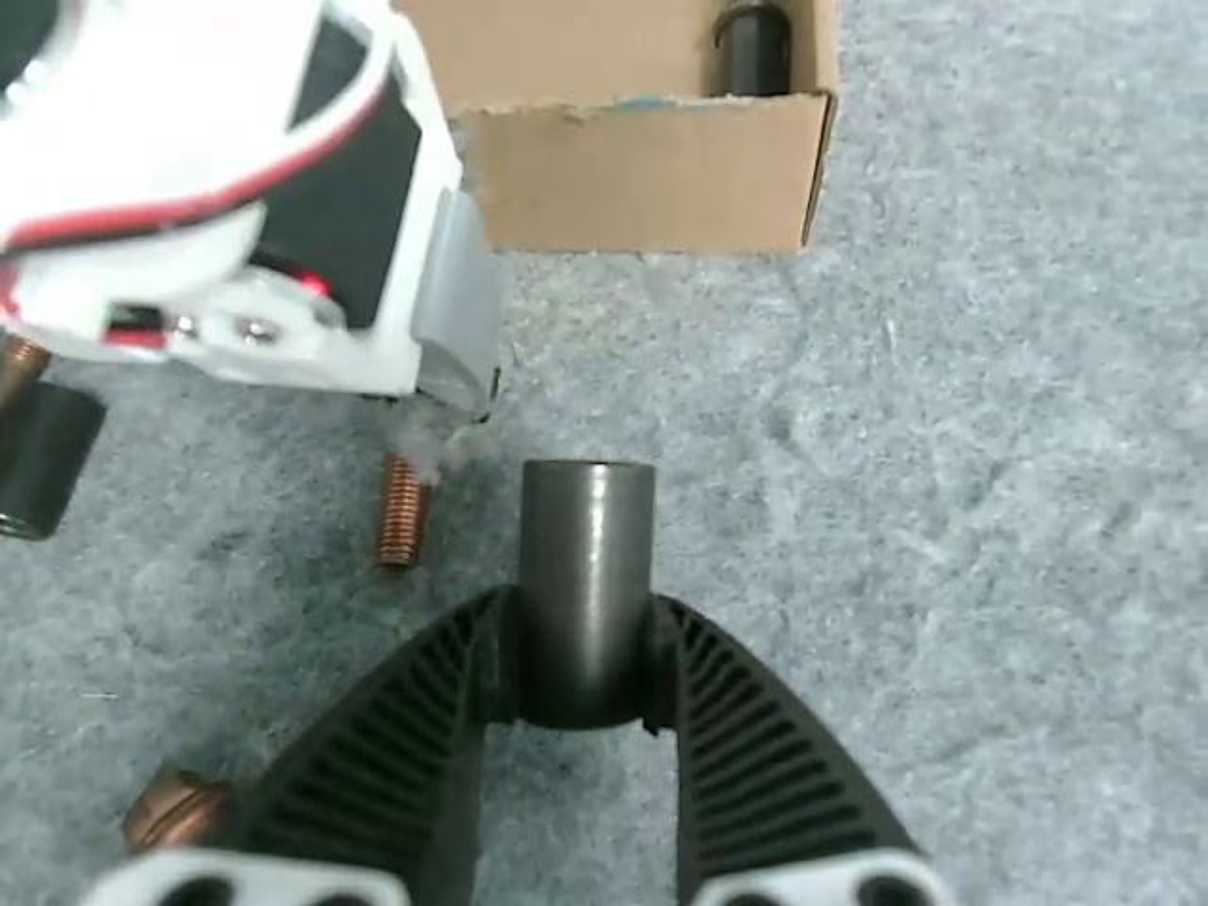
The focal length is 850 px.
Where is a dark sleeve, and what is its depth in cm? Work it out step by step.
Location: (587, 550)
Endpoints: (578, 727), (589, 461)
Span in the image = √((589 − 578)² + (727 − 461)²) = 266 px
Physical span ≈ 3.4 cm
Depth = focal length × physical span ÷ span in the image = 850 × 3.4 ÷ 266 = 10.9 cm
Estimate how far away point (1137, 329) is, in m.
0.20
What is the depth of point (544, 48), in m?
0.26
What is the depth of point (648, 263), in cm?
22.2
